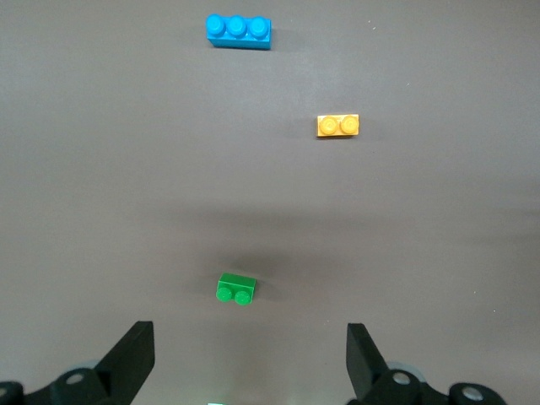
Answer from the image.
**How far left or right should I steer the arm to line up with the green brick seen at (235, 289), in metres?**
0.053 left

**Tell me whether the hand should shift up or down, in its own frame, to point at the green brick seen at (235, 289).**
down

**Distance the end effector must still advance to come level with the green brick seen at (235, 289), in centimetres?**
38.6

